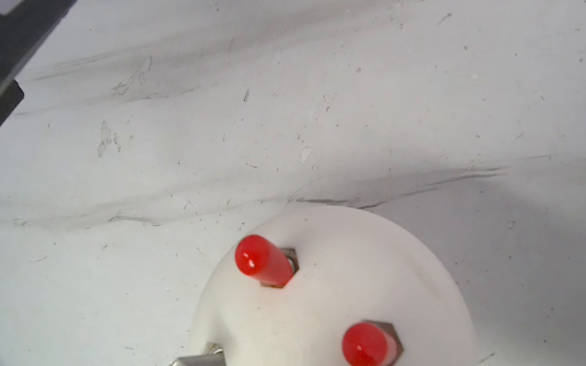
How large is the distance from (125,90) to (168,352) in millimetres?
205

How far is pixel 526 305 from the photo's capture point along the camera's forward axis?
212 millimetres

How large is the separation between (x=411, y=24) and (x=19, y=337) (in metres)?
0.367

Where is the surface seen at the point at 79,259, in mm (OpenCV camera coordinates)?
(-171, 57, 314)

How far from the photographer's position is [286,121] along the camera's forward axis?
290 mm

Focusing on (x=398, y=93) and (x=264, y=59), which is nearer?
(x=398, y=93)

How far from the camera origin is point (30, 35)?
126 millimetres

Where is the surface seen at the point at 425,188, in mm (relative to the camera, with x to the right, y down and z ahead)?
(76, 5, 246)

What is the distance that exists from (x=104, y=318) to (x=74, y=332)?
0.030 m

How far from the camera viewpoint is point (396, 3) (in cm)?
28.9

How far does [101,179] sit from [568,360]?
1.079ft

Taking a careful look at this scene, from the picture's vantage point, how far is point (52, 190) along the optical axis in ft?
1.133

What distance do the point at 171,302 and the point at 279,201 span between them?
0.331ft

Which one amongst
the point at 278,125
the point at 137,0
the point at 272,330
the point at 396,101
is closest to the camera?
the point at 272,330

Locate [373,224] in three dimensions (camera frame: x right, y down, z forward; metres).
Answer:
(0.030, 0.015, 0.159)

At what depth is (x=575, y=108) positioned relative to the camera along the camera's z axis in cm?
23.5

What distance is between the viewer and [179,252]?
286 millimetres

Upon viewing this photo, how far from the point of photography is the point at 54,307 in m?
0.309

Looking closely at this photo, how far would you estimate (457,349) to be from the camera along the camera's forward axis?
0.137 m

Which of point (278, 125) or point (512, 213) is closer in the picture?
point (512, 213)

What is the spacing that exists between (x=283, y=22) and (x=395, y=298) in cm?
23.5

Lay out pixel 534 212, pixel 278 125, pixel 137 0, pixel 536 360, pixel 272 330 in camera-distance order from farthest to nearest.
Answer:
1. pixel 137 0
2. pixel 278 125
3. pixel 534 212
4. pixel 536 360
5. pixel 272 330

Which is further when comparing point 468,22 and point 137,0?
point 137,0
